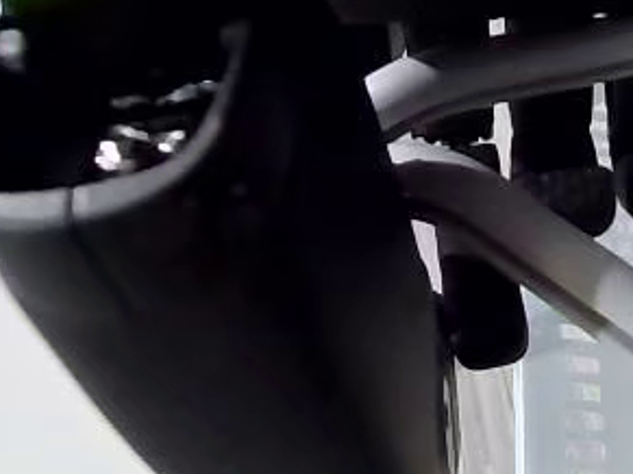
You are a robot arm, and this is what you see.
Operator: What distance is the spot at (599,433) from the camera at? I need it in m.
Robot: About 0.306 meters
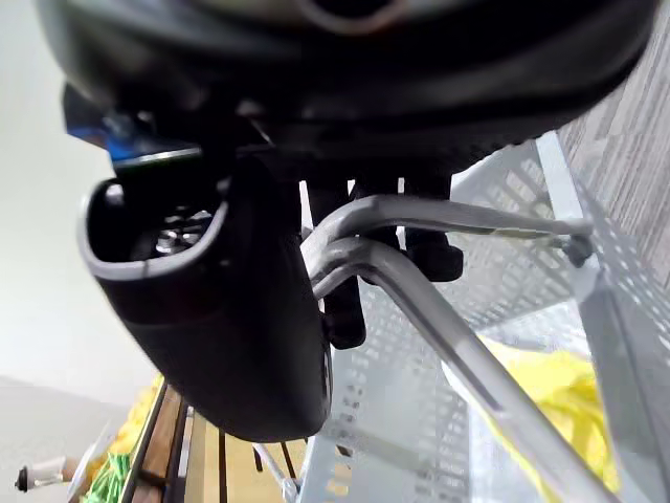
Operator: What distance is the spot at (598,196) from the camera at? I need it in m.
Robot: About 0.742 meters
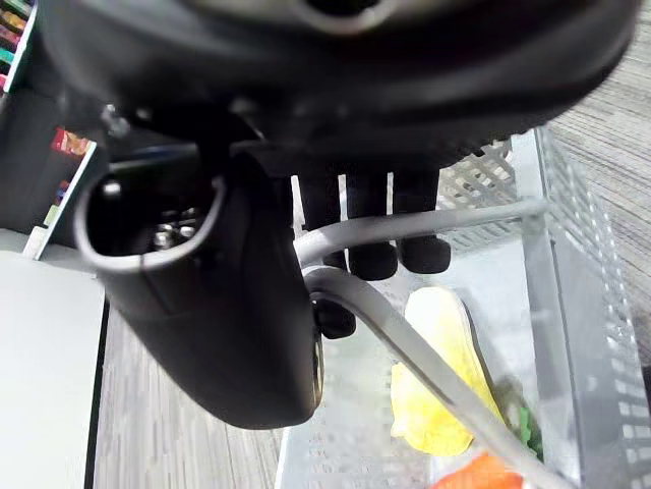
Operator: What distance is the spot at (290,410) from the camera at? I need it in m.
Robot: About 0.087 meters
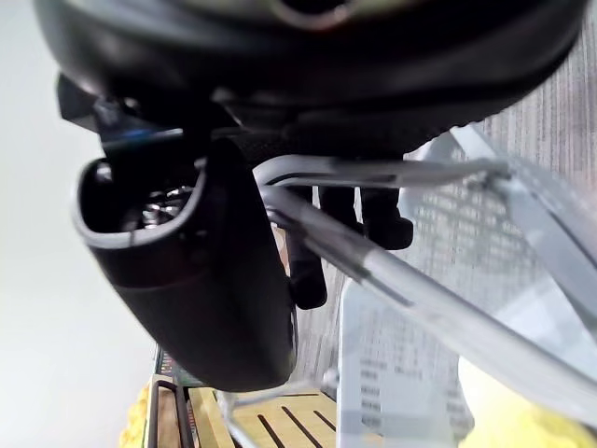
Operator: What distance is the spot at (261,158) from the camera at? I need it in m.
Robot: About 0.083 meters
